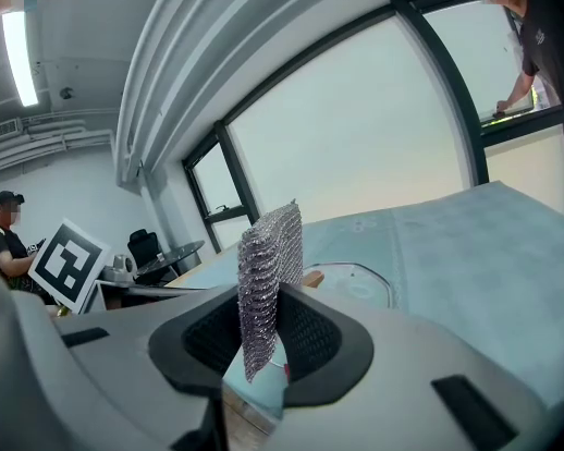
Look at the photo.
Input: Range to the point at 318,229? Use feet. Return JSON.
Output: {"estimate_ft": 2.6}
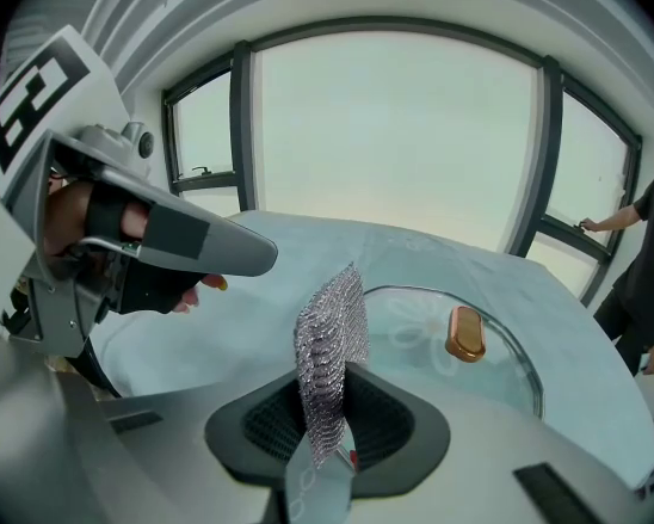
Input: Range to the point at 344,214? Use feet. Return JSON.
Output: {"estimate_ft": 3.5}
